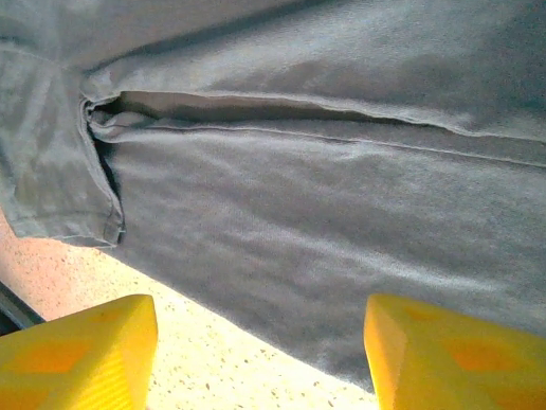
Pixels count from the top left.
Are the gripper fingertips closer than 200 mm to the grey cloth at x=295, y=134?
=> Yep
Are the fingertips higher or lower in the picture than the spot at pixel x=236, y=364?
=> Higher
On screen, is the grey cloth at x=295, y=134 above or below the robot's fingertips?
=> Above
